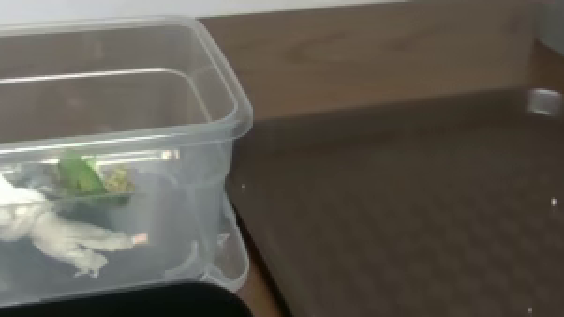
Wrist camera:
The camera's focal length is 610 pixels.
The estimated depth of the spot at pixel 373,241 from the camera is 36 cm.
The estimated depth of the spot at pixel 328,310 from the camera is 31 cm.
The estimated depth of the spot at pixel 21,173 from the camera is 24 cm.
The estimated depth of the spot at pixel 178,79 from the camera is 36 cm.
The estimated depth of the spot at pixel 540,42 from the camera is 63 cm.
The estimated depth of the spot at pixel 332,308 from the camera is 32 cm.
